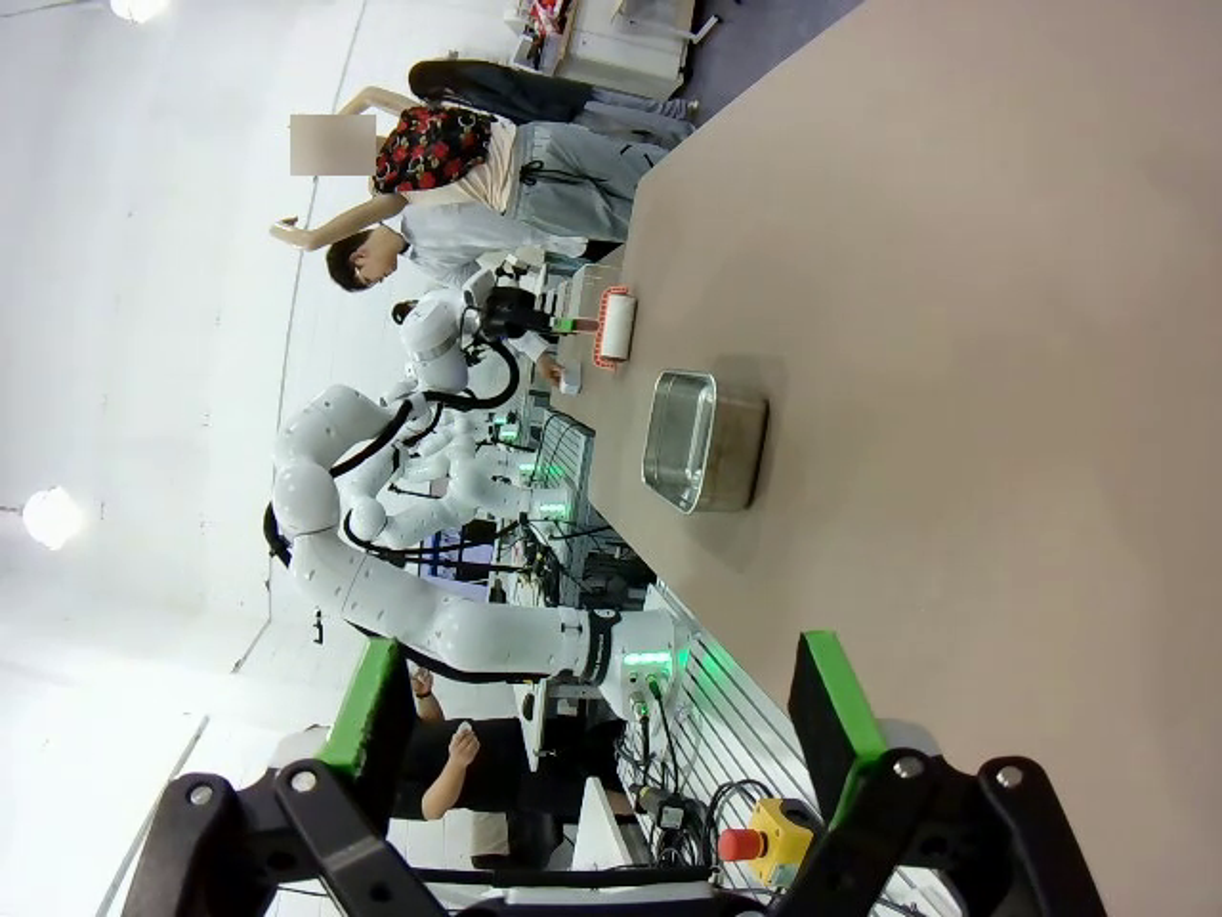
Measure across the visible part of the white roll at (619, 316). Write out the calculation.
Actual size ≈ 10.1 cm
Edges: (614, 357), (622, 294)
Size in the image = sqrt((622 - 614)^2 + (357 - 294)^2) = 64 px
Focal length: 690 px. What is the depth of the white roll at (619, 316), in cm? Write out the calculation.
Depth = focal length * actual size / size in the image = 690 * 10.1 / 64 = 108.9 cm
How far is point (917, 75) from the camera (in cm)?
41.0
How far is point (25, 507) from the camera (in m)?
3.613
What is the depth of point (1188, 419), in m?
0.214
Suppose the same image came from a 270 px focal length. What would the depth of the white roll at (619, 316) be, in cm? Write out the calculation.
Depth = focal length * actual size / size in the image = 270 * 10.1 / 64 = 42.6 cm
